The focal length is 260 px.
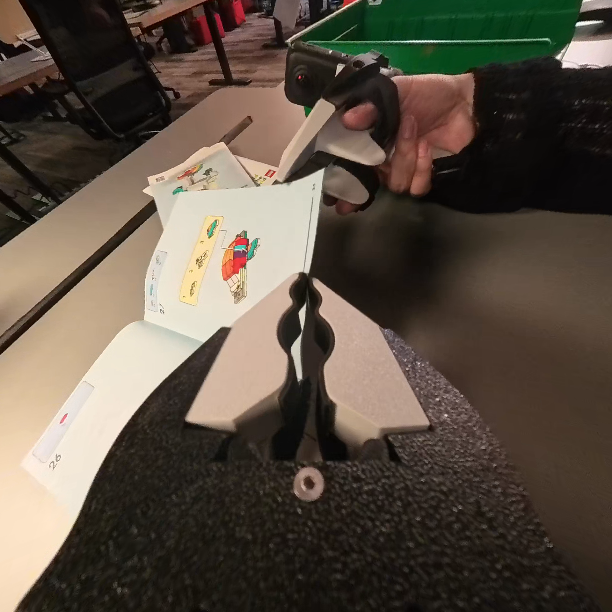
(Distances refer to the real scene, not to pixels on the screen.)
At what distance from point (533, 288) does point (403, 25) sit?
460mm

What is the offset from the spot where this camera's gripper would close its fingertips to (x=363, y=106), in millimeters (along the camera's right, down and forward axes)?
(40, -125, 28)

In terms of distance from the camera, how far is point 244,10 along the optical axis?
192.02 inches

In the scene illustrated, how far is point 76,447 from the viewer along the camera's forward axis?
0.597 feet

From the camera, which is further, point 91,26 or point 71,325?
point 91,26

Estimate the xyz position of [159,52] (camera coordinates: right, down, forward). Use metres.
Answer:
(-2.448, -4.235, 4.283)

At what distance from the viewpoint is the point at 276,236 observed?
0.167m

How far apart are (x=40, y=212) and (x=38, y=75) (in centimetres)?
87.2

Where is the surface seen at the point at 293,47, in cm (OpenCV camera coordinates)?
(-1.2, -23.5, 23.3)

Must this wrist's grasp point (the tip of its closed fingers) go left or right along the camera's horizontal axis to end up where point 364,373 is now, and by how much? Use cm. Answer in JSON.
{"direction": "right", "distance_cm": 1.8}

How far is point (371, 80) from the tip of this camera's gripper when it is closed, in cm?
15.3

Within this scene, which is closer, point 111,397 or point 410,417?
point 410,417

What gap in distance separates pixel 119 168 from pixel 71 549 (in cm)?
53.7

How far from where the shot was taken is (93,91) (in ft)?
4.584

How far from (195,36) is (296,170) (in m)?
6.025

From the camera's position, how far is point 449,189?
251mm

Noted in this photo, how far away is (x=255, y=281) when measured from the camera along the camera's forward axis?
0.555ft

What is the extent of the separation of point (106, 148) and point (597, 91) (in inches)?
130.44

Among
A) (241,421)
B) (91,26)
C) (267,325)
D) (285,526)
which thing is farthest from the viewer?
(91,26)

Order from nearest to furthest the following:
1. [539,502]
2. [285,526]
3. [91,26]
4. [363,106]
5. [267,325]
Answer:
[285,526] < [267,325] < [539,502] < [363,106] < [91,26]

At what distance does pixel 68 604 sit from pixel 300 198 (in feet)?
0.566

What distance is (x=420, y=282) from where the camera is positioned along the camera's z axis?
222mm

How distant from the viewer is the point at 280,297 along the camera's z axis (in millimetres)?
113

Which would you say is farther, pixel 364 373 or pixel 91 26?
pixel 91 26

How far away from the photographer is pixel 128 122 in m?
1.576

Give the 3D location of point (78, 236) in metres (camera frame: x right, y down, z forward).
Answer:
(-0.295, -0.090, 0.333)

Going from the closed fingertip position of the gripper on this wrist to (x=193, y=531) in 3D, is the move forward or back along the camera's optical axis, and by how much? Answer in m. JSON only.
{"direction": "back", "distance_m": 0.109}
